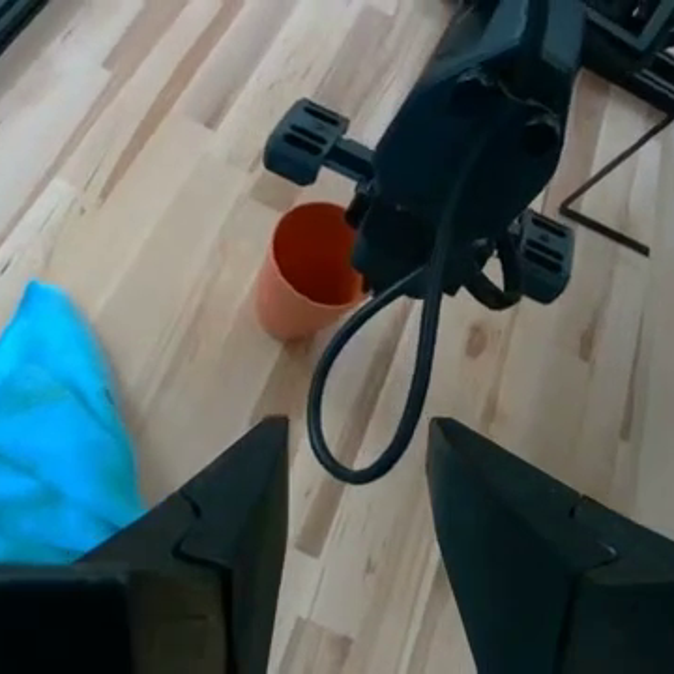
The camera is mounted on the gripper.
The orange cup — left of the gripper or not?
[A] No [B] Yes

[B]

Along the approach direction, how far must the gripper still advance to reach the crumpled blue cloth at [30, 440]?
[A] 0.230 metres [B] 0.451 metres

[A]

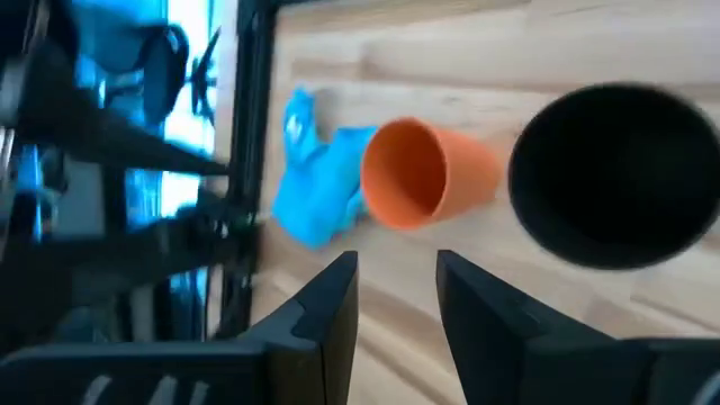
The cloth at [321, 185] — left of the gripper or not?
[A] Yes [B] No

[A]

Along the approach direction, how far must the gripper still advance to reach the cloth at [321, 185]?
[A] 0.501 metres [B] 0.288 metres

[B]

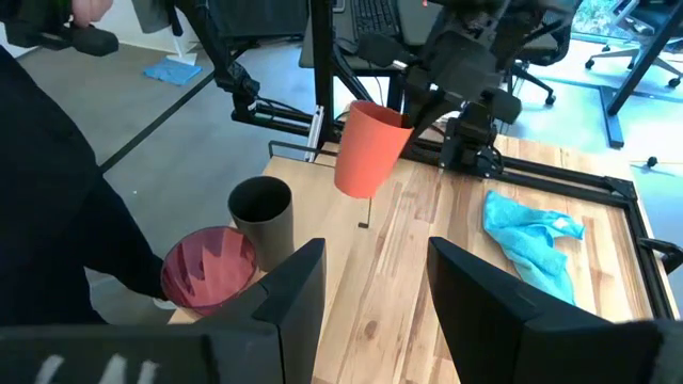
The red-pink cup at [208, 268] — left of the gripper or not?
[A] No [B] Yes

[B]

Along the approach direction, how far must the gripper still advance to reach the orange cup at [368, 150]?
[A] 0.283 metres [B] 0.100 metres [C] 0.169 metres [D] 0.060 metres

[A]

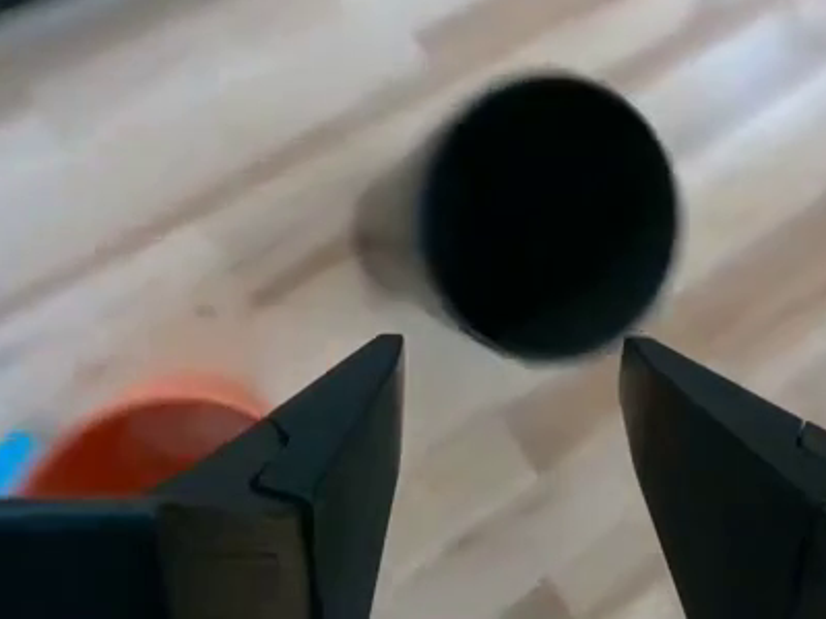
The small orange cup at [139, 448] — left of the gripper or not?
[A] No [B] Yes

[B]

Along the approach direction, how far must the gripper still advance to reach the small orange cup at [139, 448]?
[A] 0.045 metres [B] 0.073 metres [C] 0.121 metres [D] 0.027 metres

[A]

